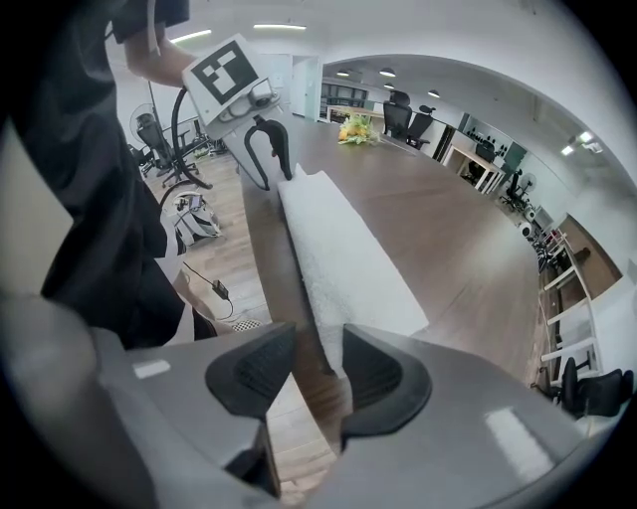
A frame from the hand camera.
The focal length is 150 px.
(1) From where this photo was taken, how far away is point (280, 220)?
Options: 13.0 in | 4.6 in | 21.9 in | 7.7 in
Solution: 7.7 in
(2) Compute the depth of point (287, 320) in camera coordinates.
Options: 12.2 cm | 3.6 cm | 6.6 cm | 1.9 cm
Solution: 12.2 cm
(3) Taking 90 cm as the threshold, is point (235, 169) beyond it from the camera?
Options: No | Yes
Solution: Yes
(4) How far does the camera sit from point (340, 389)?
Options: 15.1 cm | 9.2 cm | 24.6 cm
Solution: 9.2 cm
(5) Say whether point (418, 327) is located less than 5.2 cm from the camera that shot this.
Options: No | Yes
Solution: No
